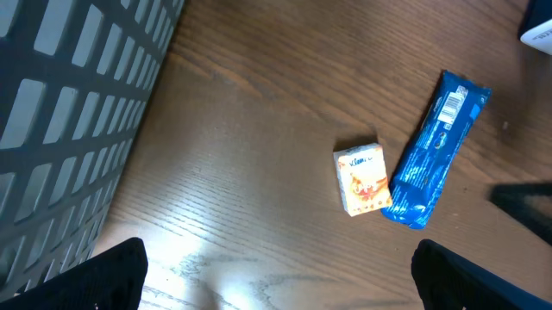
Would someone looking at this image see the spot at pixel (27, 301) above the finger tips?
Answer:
no
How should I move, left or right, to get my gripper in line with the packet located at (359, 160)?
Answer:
right
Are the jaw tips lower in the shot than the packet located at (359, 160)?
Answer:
yes
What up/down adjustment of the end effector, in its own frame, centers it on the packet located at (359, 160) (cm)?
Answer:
7.0 down
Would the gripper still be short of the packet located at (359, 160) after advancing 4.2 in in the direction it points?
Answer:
yes
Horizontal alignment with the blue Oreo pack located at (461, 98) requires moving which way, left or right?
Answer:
right
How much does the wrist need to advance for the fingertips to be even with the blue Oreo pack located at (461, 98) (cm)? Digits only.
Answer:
24.5
